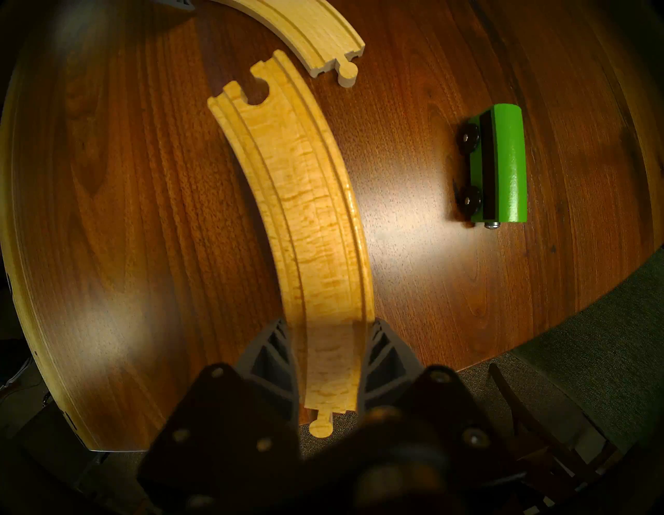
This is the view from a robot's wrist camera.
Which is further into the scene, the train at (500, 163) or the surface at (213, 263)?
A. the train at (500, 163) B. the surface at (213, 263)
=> B
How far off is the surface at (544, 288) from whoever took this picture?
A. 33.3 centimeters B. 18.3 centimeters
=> B
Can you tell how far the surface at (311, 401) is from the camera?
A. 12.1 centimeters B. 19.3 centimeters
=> A
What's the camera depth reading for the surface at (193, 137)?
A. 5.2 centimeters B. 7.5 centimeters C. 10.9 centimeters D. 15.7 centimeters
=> D
